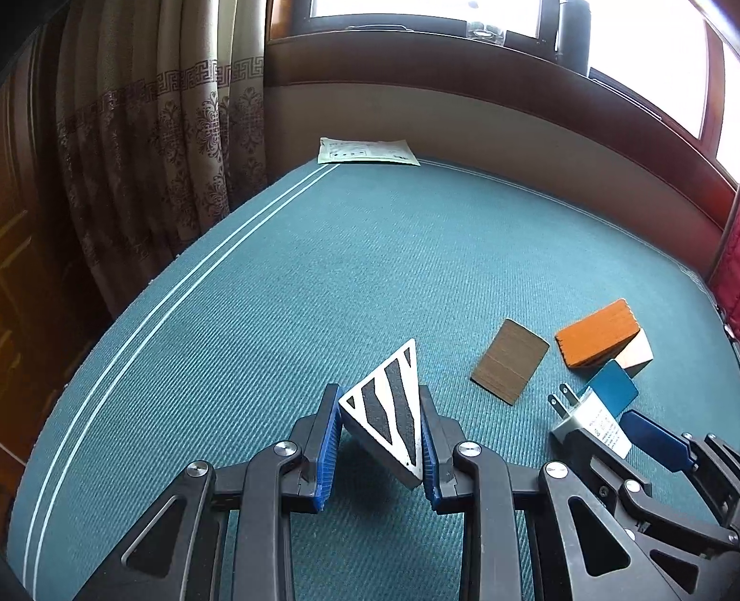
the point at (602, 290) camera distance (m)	0.22
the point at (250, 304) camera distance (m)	0.18
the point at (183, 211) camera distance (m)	0.54
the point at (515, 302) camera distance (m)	0.20
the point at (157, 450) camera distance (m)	0.10
